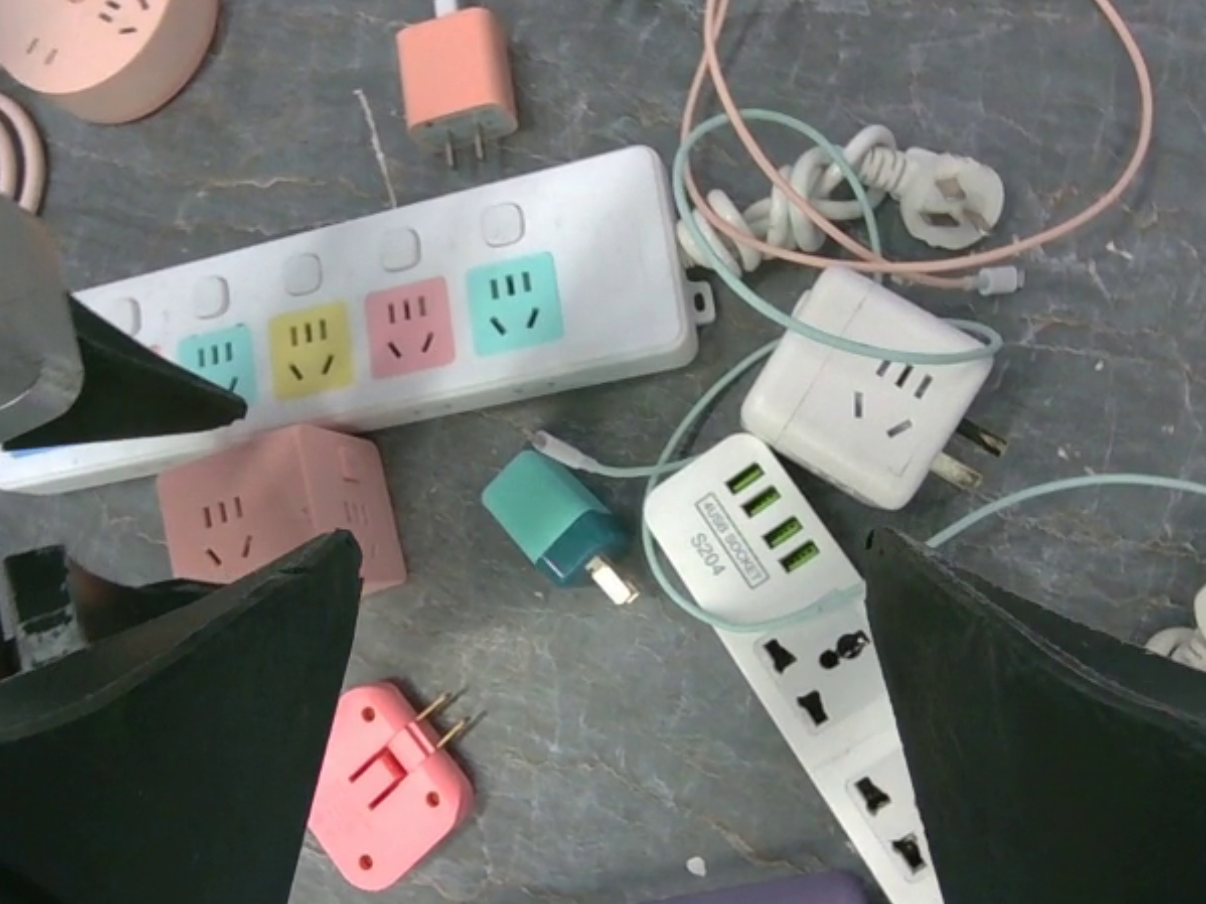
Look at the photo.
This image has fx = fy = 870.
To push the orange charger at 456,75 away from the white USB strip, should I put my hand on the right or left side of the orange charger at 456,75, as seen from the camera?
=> Right.
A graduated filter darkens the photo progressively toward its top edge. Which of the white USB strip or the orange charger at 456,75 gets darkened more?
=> The orange charger.
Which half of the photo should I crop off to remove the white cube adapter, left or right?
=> Right.
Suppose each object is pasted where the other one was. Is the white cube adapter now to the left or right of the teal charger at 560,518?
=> Left.
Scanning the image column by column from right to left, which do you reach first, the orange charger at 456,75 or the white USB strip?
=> The white USB strip.
